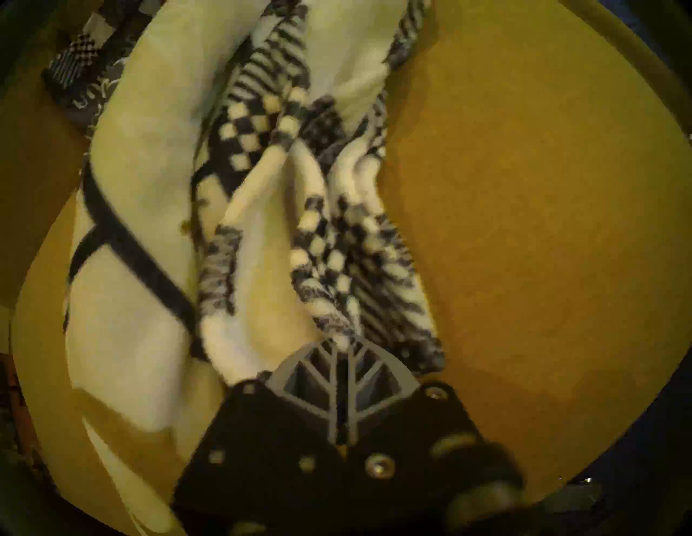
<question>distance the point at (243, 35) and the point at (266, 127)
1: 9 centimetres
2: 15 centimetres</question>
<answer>1</answer>
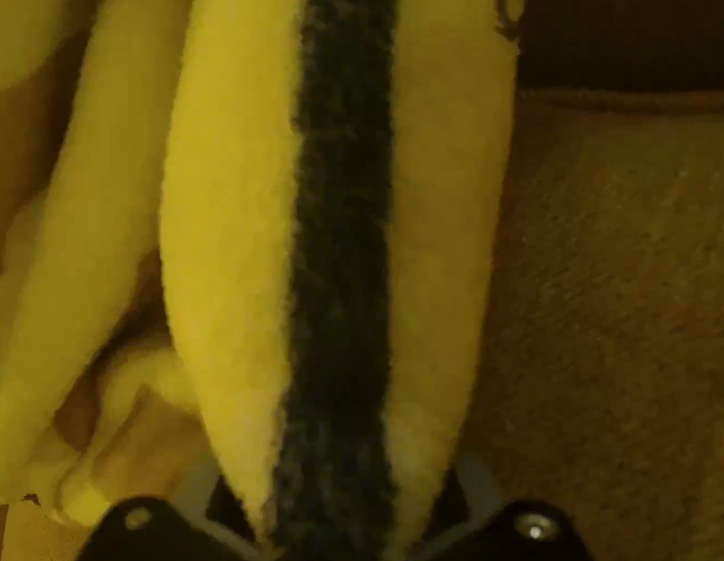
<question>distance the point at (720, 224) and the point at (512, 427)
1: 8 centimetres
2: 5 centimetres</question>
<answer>2</answer>
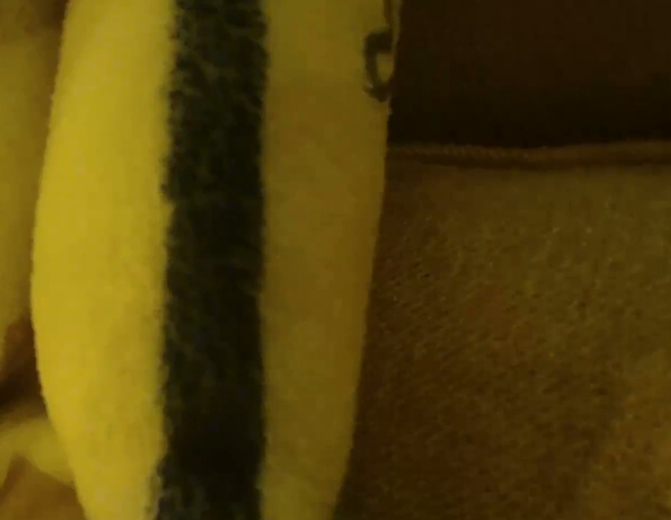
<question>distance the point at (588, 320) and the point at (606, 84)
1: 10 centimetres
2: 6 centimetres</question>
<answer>2</answer>
